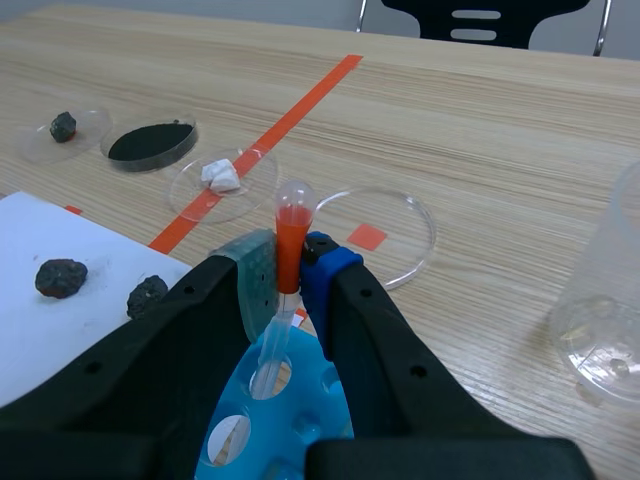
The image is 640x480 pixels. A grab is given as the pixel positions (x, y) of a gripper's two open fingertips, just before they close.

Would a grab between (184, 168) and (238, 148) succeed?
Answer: No

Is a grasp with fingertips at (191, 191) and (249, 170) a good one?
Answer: Yes

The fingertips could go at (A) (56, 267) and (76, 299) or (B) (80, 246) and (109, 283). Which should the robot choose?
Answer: A

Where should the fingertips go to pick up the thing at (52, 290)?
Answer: [[28, 276], [106, 288]]

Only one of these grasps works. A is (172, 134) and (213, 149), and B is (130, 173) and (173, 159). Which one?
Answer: A

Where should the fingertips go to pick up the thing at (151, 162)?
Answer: [[116, 175], [206, 129]]

